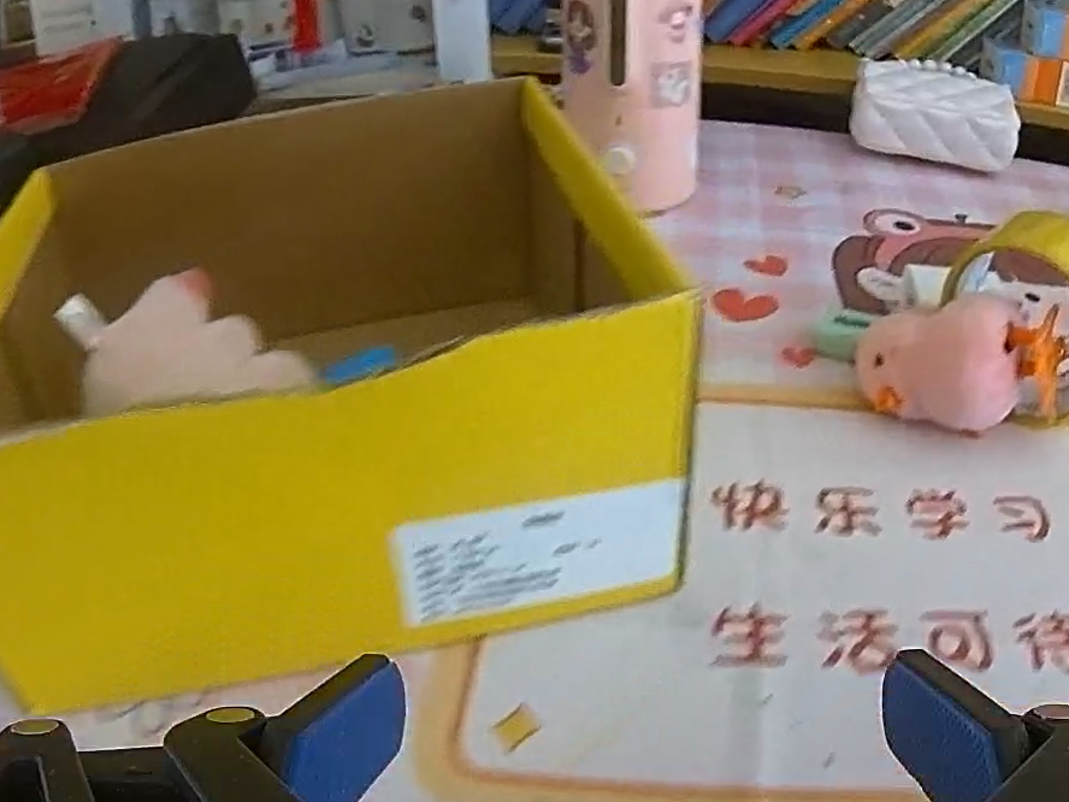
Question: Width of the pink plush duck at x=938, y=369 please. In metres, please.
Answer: 0.049 m.

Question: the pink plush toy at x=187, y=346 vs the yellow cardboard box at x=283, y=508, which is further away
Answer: The pink plush toy.

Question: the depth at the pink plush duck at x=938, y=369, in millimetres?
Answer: 348 mm.

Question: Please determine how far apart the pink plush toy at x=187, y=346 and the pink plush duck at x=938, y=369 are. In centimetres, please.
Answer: 28.9 cm.

